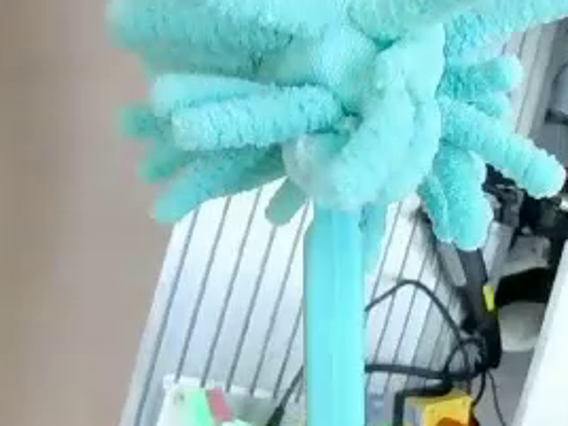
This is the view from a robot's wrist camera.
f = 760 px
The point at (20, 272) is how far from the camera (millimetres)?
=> about 535 mm
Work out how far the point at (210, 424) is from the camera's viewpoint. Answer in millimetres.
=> about 630 mm
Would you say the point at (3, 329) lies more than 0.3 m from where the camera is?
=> yep
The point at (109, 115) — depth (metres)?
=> about 0.562 m
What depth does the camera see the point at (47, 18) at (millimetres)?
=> about 528 mm
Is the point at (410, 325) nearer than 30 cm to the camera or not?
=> nope
